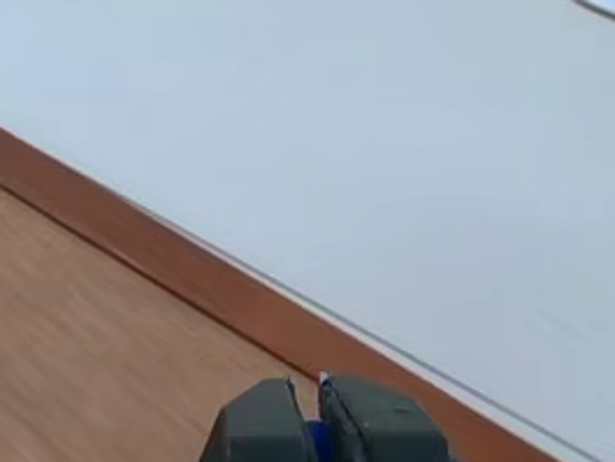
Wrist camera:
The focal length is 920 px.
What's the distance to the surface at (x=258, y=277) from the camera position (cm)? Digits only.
24.7

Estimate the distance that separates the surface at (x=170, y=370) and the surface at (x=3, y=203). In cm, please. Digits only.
6.7

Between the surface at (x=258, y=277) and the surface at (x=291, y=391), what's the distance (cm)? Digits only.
15.9

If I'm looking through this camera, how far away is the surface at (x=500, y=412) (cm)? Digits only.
23.4

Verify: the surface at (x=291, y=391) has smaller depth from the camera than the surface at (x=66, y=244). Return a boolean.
True

